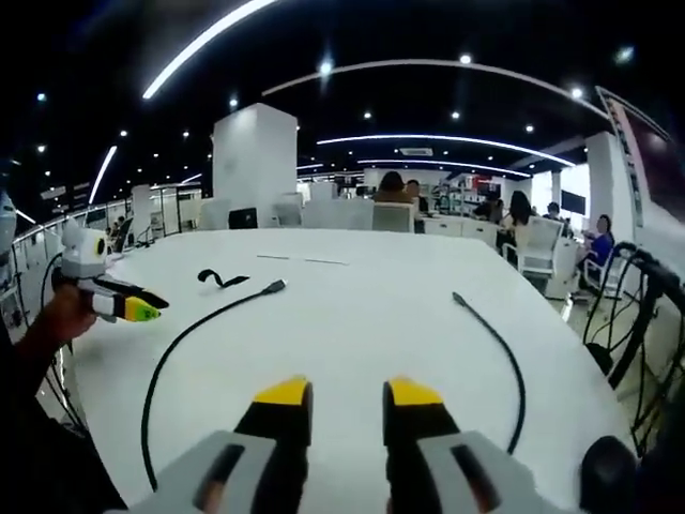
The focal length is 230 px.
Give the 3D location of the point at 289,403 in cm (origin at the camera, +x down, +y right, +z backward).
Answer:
(5.9, -2.5, -8.6)

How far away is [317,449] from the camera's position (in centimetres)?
11.7

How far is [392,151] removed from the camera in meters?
5.465

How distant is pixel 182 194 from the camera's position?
182.79 inches

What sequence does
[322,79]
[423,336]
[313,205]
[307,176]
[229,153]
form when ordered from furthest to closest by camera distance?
[307,176]
[229,153]
[322,79]
[313,205]
[423,336]

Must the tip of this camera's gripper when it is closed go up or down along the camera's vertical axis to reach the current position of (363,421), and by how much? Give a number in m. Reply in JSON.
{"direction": "down", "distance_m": 0.058}

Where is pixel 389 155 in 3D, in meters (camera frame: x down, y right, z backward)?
(-3.188, 1.205, -5.544)

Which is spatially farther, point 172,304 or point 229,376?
point 172,304

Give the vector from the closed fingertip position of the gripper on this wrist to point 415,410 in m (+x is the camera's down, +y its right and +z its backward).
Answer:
(0.001, 0.017, 0.053)

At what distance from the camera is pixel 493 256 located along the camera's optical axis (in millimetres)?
625

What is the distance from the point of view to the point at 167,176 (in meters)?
4.390

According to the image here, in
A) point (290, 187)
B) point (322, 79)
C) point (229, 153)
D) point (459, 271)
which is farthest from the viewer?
point (290, 187)

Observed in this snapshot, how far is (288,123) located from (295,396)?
3.995 metres

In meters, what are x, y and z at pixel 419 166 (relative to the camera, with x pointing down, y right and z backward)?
(-2.824, 1.983, -5.363)

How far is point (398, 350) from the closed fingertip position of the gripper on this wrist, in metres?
0.113

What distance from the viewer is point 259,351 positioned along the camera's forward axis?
22.4 centimetres

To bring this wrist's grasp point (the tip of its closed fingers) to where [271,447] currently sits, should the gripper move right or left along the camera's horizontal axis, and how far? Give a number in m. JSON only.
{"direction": "left", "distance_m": 0.036}

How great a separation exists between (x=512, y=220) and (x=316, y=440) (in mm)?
2416

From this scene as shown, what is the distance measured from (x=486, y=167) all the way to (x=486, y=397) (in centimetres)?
668.0

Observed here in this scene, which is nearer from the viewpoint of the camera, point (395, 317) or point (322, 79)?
point (395, 317)

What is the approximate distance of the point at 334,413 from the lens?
0.150 meters

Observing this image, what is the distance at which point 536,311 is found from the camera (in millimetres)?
273

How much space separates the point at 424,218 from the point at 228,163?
2901 mm

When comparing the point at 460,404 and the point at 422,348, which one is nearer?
the point at 460,404

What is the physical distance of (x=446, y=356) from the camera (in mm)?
210

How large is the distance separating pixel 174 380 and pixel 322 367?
0.158m

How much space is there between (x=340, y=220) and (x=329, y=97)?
305.1cm
